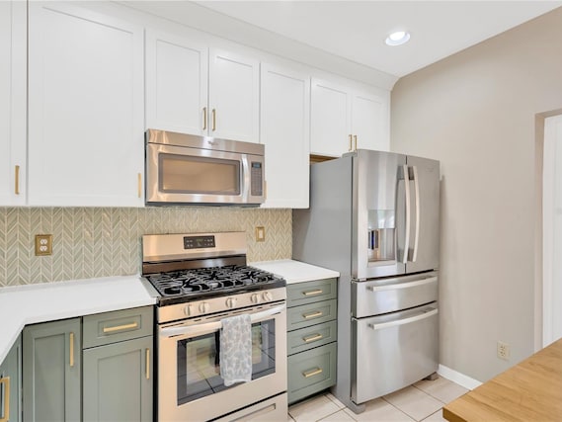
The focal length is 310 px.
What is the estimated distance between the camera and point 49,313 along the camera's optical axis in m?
1.32

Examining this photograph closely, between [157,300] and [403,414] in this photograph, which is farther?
[403,414]

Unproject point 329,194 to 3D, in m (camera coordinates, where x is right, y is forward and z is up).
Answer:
(0.36, 2.32, 0.13)

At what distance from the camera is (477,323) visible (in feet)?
7.63

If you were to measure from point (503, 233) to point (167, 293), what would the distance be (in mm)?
2256

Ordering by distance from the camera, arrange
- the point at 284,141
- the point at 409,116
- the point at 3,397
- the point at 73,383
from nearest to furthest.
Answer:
the point at 3,397 < the point at 73,383 < the point at 284,141 < the point at 409,116

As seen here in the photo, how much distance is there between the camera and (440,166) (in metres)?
2.56

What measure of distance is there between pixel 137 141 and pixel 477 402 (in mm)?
1894

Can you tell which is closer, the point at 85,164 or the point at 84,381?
the point at 84,381

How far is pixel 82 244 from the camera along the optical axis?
1.90 meters

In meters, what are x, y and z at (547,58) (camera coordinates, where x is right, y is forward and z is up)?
(1.68, 1.96, 0.96)

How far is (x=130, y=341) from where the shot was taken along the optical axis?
1.50 meters

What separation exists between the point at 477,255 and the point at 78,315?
2.58m

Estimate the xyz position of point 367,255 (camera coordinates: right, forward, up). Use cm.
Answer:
(59, 211, -31)

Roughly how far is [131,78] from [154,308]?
1300 millimetres

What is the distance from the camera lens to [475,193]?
2.34 meters

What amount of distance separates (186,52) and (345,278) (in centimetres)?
182

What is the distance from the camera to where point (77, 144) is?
163 cm

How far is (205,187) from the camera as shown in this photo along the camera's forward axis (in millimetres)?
1977

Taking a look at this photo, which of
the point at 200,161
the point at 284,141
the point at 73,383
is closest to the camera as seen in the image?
the point at 73,383

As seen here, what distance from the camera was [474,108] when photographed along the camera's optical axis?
2343mm

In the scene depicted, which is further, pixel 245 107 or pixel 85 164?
pixel 245 107

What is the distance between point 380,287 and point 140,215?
68.0 inches
